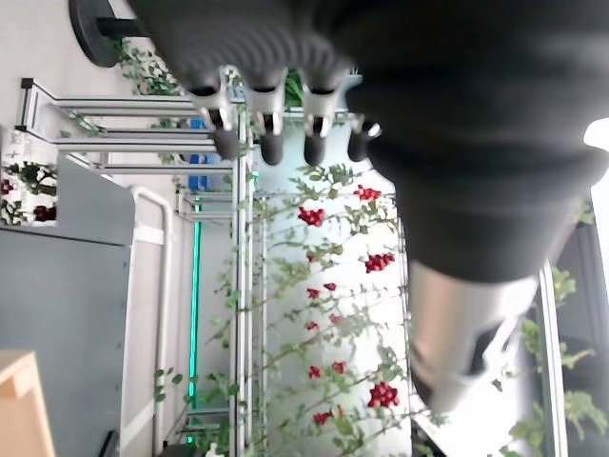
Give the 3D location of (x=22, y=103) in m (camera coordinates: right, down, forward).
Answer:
(-0.734, -0.363, 0.748)

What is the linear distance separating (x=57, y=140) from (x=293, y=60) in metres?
1.035

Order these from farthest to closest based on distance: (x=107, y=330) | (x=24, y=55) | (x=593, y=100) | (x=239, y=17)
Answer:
(x=24, y=55), (x=107, y=330), (x=239, y=17), (x=593, y=100)

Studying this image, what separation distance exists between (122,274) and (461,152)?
0.673m

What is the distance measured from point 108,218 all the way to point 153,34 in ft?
1.846

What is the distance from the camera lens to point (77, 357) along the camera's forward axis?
471 millimetres

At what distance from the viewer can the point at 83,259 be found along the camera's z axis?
1.570ft

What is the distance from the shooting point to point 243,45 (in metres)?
0.082

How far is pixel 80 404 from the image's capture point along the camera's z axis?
476mm

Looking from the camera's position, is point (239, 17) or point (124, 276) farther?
point (124, 276)

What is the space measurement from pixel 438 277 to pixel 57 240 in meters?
0.524

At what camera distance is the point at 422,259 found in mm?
80

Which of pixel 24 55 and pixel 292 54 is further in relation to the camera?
pixel 24 55

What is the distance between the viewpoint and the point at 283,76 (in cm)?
13.2

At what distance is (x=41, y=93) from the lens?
0.783 metres

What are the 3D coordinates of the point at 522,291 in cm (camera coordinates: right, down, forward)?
(5.4, 1.2, 7.6)

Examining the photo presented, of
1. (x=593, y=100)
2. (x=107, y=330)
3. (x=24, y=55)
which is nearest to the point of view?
(x=593, y=100)

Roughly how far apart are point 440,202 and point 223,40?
2.80 inches

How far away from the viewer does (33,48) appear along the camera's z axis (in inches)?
30.27

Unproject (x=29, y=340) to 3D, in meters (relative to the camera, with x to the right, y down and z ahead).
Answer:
(-0.360, 0.121, 0.378)

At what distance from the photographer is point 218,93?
0.129 m

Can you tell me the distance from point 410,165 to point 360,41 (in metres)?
0.028

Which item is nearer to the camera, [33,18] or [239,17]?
[239,17]
